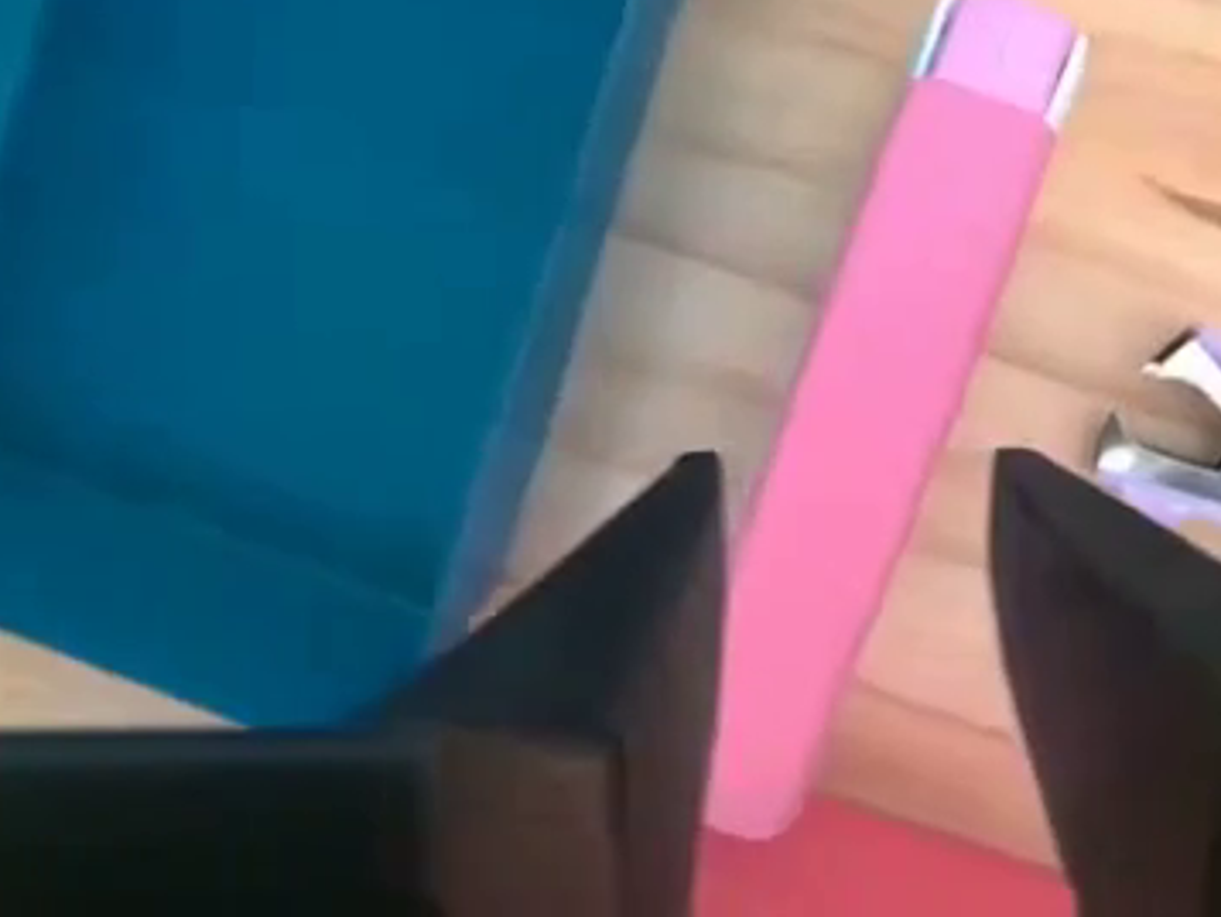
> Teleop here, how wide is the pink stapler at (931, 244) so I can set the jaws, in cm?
3.3 cm.
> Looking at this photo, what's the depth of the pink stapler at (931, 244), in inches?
9.2 in.
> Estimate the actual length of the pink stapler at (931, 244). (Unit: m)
0.187 m.
